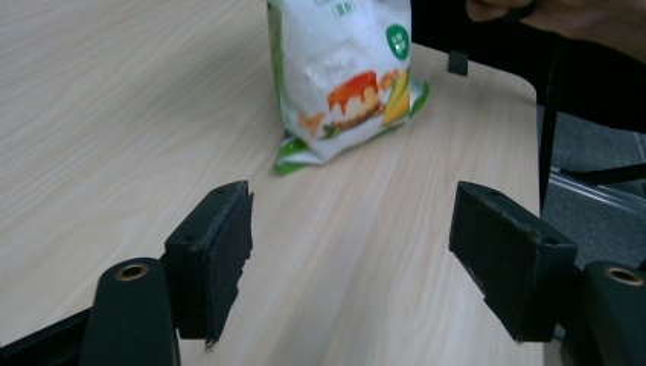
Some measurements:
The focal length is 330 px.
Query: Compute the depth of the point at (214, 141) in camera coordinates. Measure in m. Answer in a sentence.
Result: The point at (214, 141) has a depth from the camera of 0.240 m.
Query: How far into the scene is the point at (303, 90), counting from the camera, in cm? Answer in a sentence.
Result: Along the camera's viewing axis, the point at (303, 90) is 20.6 cm out.
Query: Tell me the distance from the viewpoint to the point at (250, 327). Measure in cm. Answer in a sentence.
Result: Seen from the camera, the point at (250, 327) lies at a depth of 16.2 cm.
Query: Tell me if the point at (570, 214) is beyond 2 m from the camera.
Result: no
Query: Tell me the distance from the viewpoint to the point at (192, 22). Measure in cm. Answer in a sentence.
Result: Looking through the camera, the point at (192, 22) is about 34.7 cm away.
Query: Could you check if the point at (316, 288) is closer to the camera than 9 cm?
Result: no
